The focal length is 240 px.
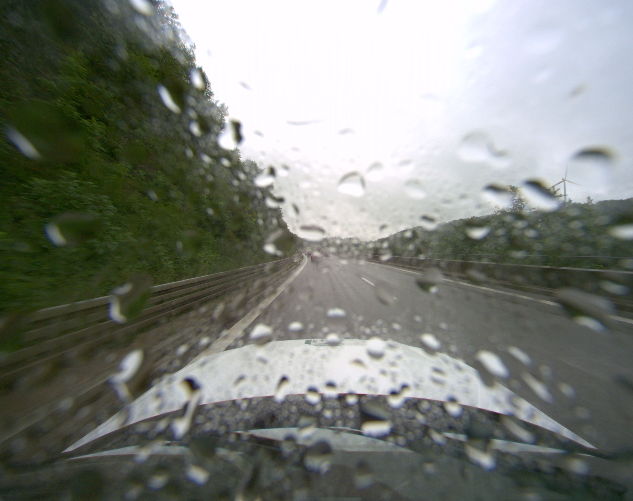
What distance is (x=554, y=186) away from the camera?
18.4 m

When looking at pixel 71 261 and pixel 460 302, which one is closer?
pixel 71 261

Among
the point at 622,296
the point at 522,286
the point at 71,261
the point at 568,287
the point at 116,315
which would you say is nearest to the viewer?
the point at 116,315

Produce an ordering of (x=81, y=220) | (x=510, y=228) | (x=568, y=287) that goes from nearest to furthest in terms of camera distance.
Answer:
(x=81, y=220), (x=568, y=287), (x=510, y=228)

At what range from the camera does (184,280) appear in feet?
19.7

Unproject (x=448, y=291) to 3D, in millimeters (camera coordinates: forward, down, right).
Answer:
(8784, 1554, 4746)

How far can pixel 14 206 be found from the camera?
6.35 metres

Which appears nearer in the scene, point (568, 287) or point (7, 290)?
point (7, 290)

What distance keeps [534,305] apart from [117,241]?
11.4 metres

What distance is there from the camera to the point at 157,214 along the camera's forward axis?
8863mm

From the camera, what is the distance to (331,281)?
11895 millimetres

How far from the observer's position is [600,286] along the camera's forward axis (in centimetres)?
667

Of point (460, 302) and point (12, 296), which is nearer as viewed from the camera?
point (12, 296)

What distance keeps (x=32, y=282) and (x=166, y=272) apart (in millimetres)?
2321

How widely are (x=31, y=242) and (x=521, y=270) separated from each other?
1483 centimetres

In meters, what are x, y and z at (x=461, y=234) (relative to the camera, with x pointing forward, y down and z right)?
(23.71, -1.47, 14.11)

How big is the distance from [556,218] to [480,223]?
211 inches

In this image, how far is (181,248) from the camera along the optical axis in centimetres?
923

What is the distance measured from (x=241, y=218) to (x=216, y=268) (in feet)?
41.7

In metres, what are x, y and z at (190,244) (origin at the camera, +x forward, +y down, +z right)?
(9.83, -0.16, -5.42)

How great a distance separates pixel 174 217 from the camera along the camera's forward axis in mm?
8975

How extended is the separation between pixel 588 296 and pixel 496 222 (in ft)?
61.2

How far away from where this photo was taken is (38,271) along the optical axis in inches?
177
